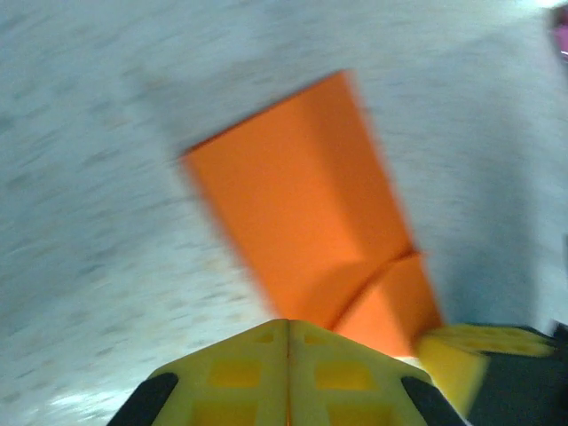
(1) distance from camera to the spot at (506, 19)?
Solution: Its depth is about 26.7 centimeters.
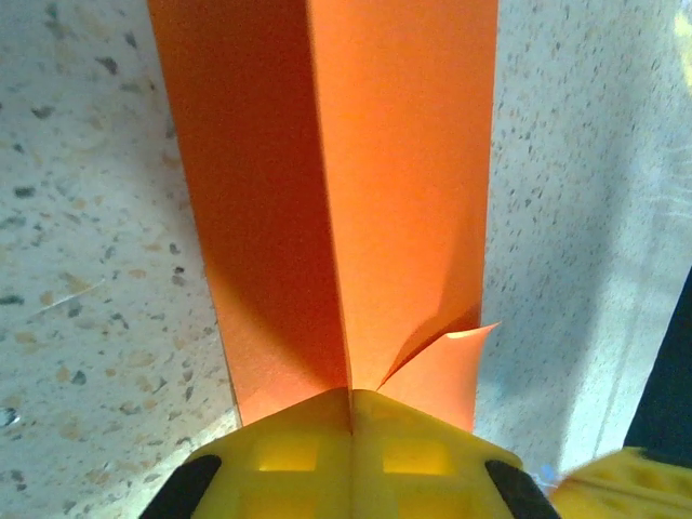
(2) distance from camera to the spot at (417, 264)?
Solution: Its depth is about 12.0 centimeters.
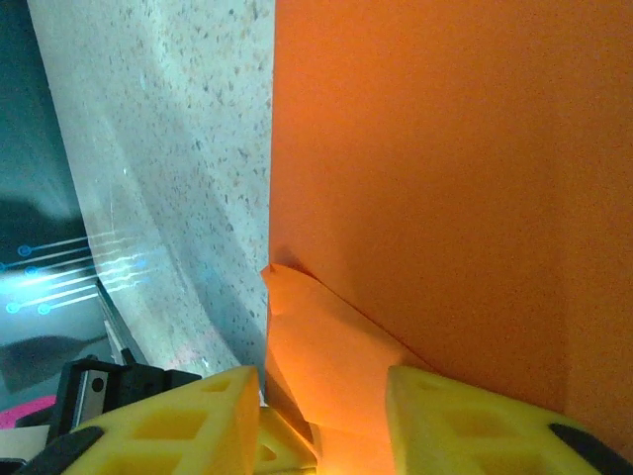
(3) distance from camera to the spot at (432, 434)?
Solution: Its depth is about 6.2 centimeters.
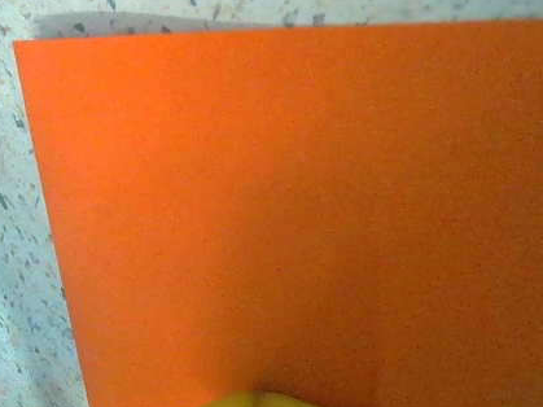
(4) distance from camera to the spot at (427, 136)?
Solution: Its depth is about 5.9 centimeters.
